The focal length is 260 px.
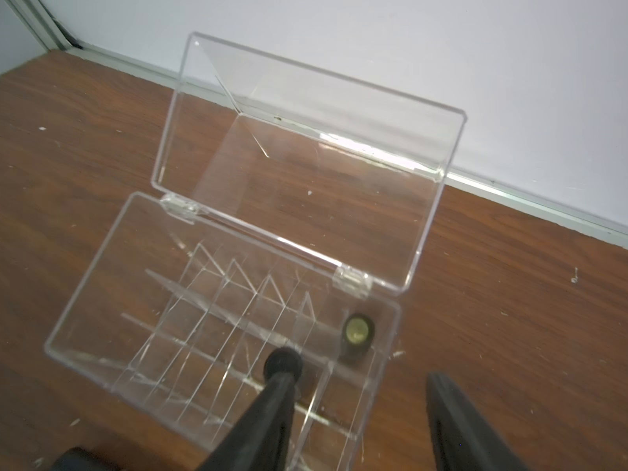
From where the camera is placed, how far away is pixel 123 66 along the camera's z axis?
0.468m

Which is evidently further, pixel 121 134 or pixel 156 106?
pixel 156 106

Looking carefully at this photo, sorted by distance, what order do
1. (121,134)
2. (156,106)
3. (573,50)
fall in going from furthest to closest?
(156,106)
(121,134)
(573,50)

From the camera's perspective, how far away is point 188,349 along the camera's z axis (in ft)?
0.759

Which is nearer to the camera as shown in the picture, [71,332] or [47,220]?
[71,332]

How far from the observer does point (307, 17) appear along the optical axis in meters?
0.278

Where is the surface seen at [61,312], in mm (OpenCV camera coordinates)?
(-216, 62, 259)

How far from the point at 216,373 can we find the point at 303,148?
262 millimetres

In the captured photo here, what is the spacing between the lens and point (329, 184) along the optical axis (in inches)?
12.75

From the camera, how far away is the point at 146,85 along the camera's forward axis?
45.2 centimetres

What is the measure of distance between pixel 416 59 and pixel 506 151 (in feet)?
0.456

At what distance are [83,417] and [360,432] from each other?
200 mm

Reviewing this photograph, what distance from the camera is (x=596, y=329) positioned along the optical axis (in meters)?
0.214

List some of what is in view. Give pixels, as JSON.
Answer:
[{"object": "clear organizer", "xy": [155, 325]}]

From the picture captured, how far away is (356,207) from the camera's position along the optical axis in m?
0.300

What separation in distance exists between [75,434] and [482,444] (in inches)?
10.52

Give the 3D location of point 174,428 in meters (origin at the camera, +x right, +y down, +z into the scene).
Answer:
(-0.098, 0.129, 0.203)

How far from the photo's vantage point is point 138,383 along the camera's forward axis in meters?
0.222
